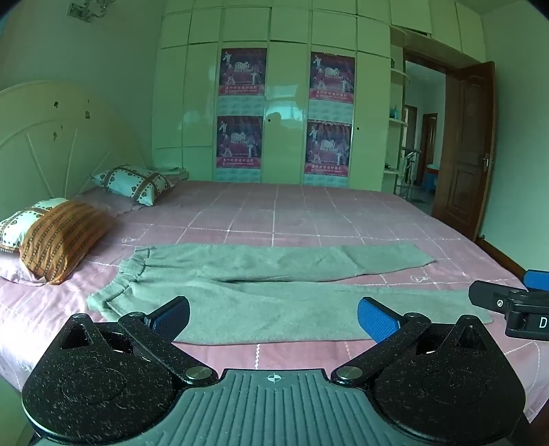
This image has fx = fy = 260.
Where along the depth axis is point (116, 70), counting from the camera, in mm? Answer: 1191 mm
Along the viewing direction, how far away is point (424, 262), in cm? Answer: 69.2 cm
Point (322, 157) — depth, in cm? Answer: 209.1 cm
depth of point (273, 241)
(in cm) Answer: 80.3 cm
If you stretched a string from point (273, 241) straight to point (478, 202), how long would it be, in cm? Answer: 243.9 cm
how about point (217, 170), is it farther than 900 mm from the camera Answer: yes
